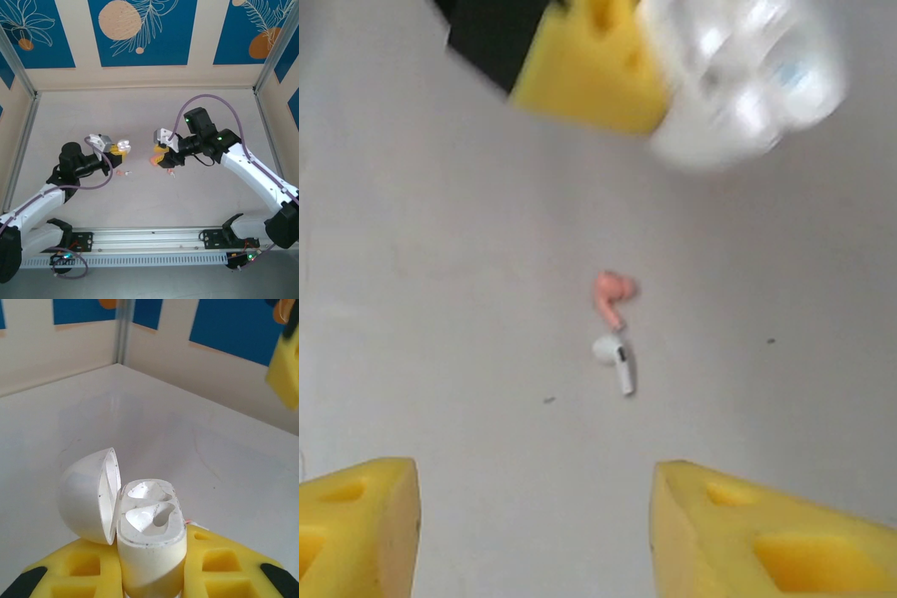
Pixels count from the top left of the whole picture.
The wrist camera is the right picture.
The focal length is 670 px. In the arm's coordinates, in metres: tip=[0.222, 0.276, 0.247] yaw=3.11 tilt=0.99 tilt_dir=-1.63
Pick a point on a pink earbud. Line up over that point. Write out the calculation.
Pink earbud: at (614, 294)
Where the gripper would land: (514, 588)
Offset right in the image: about 0.052 m
Offset up in the image: about 0.143 m
Image right, in the arm's axes = (cos(yaw), sin(yaw)) = (cos(3.11), sin(3.11)) = (-1.000, 0.032)
Image up, in the arm's axes = (-sin(yaw), cos(yaw)) = (-0.032, -1.000)
Move = offset right * image right + offset up * image up = 0.052 * (-1.000, 0.032) + 0.143 * (-0.032, -1.000) = (-0.057, -0.141) m
New position = tip + move = (0.222, 0.276) + (-0.057, -0.141) = (0.165, 0.135) m
Distance to move = sqrt((-0.057)^2 + (-0.141)^2) = 0.152 m
Lined up before the move (within 0.02 m)? 0.152 >= 0.02, so no
